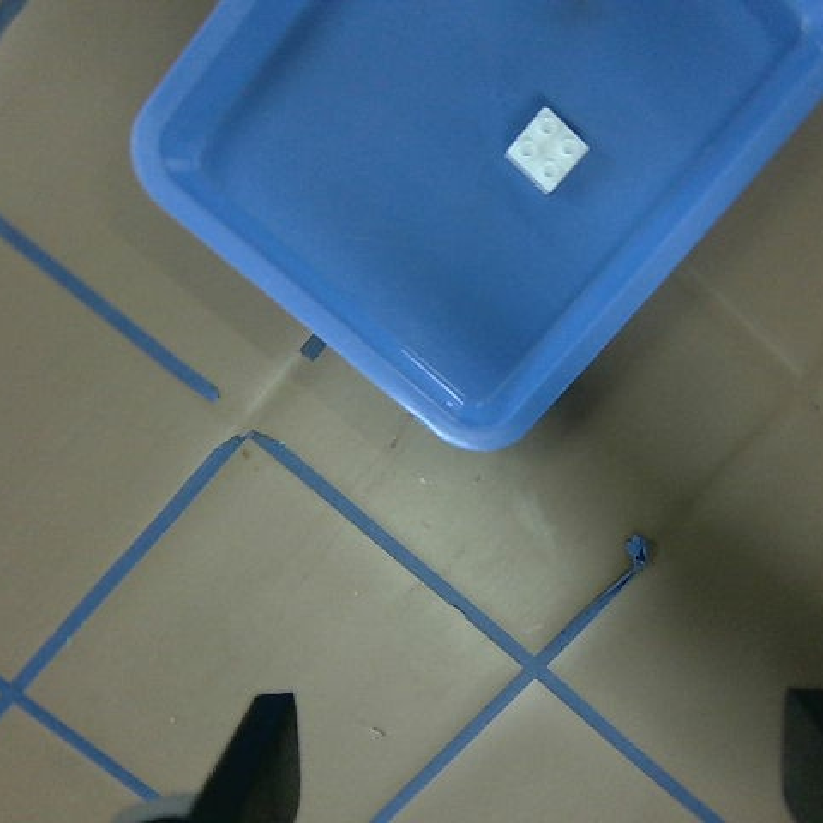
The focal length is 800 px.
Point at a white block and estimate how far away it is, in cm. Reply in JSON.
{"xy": [549, 150], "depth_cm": 43.5}
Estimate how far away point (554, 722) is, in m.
0.535
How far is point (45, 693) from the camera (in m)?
0.523
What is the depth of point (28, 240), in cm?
44.3
